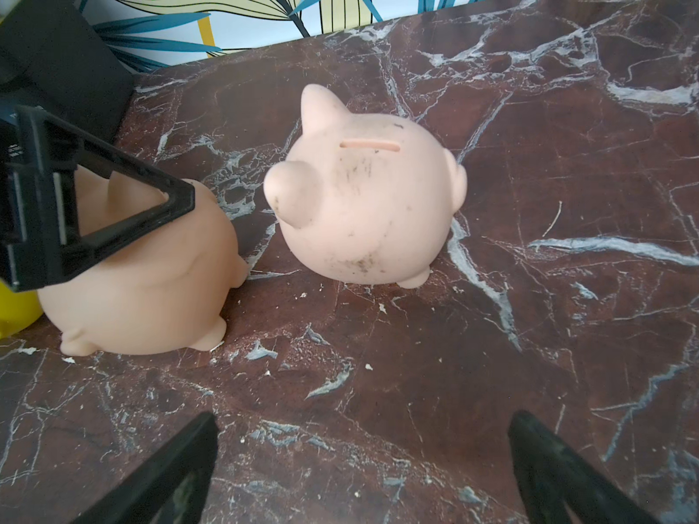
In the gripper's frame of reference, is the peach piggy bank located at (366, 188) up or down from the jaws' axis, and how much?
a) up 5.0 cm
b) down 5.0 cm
a
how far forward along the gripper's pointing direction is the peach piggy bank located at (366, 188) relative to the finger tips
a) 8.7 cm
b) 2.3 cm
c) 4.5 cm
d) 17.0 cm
a
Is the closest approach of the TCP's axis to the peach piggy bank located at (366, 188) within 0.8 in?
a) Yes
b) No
b
